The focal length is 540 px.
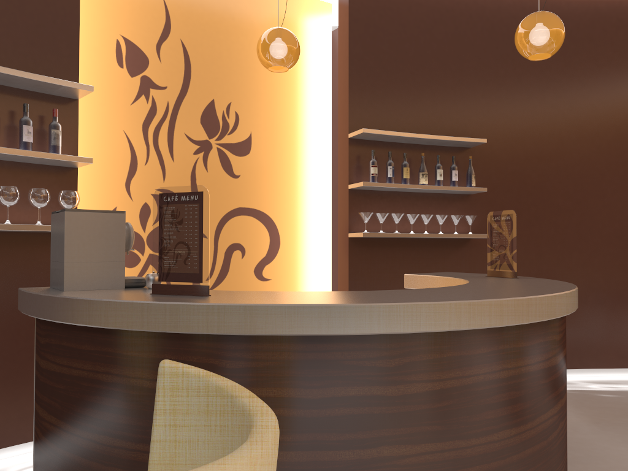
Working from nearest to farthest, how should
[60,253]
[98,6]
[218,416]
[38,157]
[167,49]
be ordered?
1. [218,416]
2. [60,253]
3. [38,157]
4. [98,6]
5. [167,49]

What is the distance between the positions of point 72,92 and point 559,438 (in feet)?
10.7

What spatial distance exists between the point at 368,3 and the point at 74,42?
2.57 meters

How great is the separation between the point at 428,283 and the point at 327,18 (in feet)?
10.7

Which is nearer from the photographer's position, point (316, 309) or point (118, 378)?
point (316, 309)

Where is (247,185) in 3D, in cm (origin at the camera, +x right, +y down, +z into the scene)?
(-62, -46, 504)

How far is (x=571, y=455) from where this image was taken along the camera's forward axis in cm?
337

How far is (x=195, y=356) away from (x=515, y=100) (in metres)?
4.55

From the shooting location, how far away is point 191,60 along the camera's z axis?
4769mm

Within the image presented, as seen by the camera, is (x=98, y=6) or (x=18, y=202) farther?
(x=98, y=6)

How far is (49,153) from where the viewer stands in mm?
3169

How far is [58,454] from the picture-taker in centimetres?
210

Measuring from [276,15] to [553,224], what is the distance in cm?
338

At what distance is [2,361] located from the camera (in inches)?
126

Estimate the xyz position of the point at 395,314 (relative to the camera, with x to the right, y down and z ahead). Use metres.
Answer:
(0.27, 0.26, 1.77)

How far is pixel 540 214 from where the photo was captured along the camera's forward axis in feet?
17.5

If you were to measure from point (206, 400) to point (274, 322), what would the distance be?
0.58 metres

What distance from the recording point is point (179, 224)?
2.07m

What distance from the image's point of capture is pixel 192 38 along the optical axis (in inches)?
188

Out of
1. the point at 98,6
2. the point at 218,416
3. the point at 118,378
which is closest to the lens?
the point at 218,416

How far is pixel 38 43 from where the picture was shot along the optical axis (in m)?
3.37

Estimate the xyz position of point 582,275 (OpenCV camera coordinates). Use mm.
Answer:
(2650, 396, 5360)

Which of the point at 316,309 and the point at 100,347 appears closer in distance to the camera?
the point at 316,309
